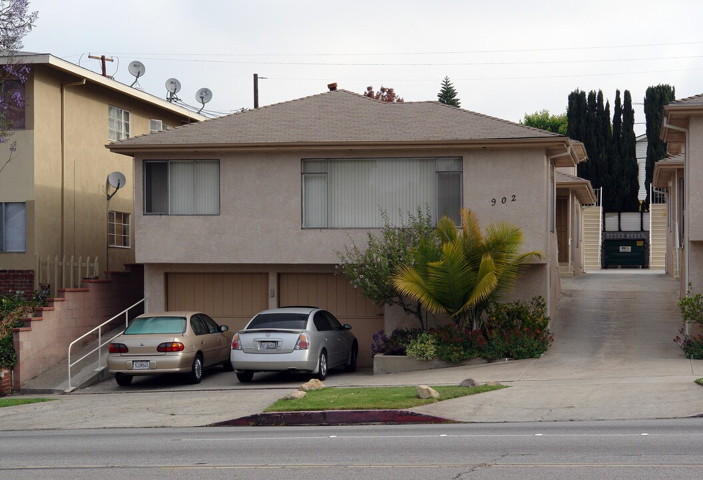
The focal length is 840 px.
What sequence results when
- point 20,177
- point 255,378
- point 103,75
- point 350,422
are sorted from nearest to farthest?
1. point 350,422
2. point 255,378
3. point 20,177
4. point 103,75

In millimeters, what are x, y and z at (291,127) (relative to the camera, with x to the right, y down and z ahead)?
(-1460, -2766, 20562)

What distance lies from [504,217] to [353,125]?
4.36 meters

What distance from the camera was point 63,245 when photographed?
22.8m

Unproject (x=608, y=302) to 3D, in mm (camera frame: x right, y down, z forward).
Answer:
(6939, 1679, 22625)

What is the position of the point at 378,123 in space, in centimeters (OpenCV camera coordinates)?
(66, -284, 2052)

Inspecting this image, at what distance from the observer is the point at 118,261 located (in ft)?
84.1

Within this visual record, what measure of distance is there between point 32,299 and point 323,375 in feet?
28.7

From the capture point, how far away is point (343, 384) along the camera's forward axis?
16.1 meters

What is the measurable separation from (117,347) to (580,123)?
38207 mm

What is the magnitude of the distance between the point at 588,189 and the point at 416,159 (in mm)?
11634

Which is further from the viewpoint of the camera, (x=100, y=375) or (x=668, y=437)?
(x=100, y=375)

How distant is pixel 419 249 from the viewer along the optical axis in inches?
695

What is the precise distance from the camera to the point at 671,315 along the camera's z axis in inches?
802

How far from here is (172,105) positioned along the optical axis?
92.6 feet

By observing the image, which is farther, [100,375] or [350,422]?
[100,375]

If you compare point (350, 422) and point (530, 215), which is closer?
point (350, 422)

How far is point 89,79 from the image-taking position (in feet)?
76.3

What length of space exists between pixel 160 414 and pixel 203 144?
26.2 feet

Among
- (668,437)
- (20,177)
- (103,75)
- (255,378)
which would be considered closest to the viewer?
(668,437)

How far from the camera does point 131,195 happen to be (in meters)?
26.7

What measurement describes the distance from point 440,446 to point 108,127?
18474 mm

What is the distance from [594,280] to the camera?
28484 mm
